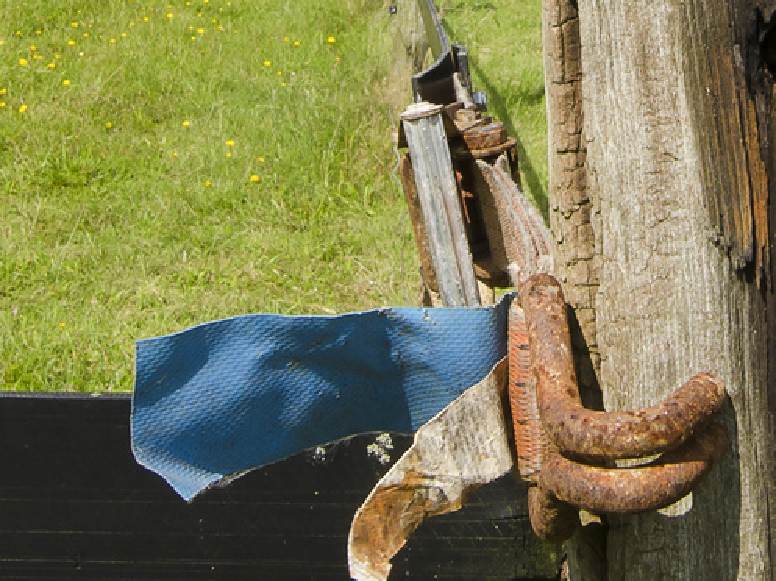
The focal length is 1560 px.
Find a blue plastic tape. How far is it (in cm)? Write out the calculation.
Position in the image: (302, 383)
Opposite edges: (135, 424), (503, 339)
Apparent size = sqrt((503 - 135)**2 + (424 - 339)**2) = 378 px
True size ~ 7.1 cm
Depth = focal length * true size / apparent size = 1560 * 7.1 / 378 = 29.3 cm
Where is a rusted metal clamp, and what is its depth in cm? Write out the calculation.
Position in the image: (590, 436)
Opposite edges: (508, 347), (678, 500)
Apparent size = sqrt((678 - 508)**2 + (500 - 347)**2) = 229 px
True size ~ 3.9 cm
Depth = focal length * true size / apparent size = 1560 * 3.9 / 229 = 26.6 cm
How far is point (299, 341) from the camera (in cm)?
29.3
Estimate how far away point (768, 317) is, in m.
0.276
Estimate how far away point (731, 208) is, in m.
0.273
